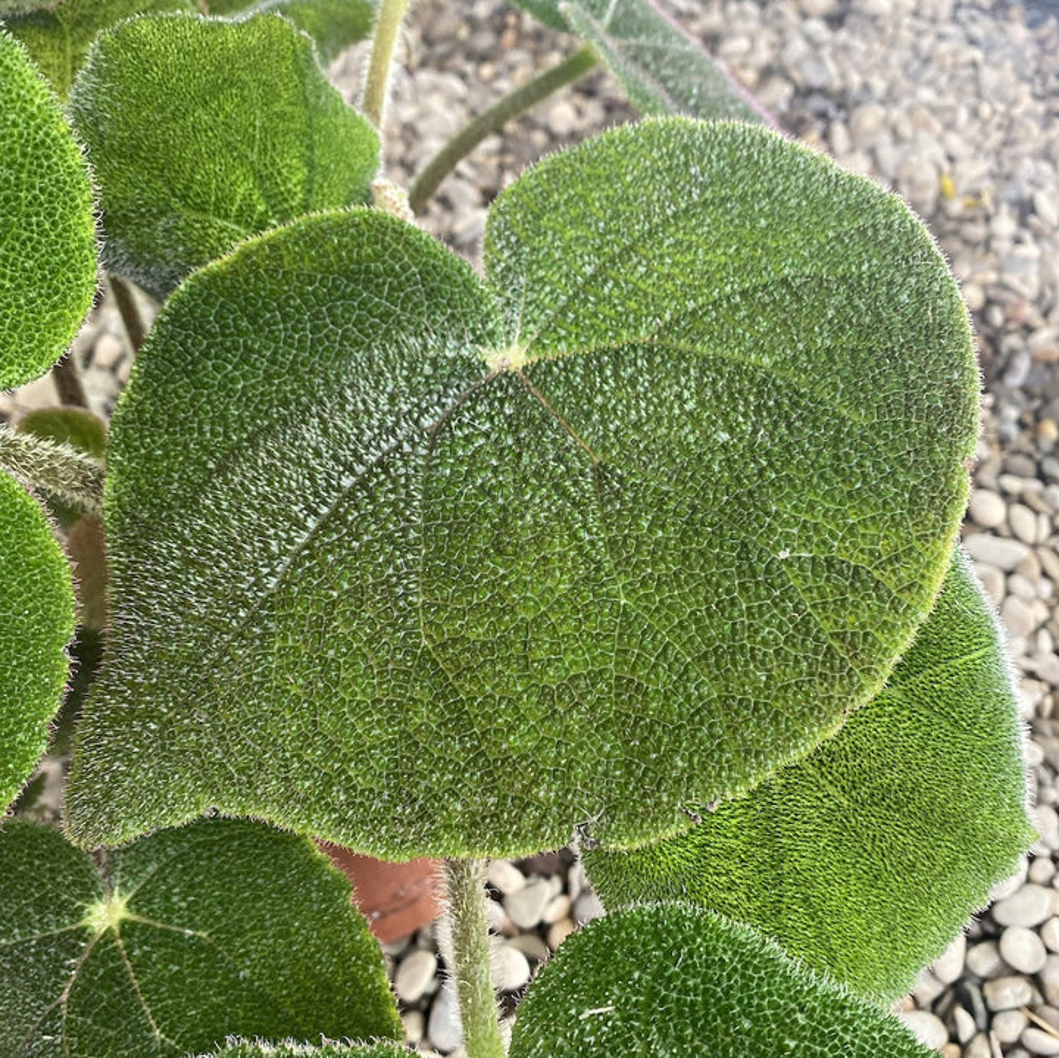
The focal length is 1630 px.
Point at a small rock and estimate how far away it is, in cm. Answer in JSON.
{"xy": [996, 551], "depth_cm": 51.0}
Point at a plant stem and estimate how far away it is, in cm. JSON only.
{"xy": [497, 121], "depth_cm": 48.3}
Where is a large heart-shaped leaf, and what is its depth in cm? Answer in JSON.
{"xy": [527, 502], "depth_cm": 32.6}
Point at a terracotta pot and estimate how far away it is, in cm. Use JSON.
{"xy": [390, 890], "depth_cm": 42.3}
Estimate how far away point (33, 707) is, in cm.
31.5
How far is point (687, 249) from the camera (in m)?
0.34
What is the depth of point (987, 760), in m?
0.38
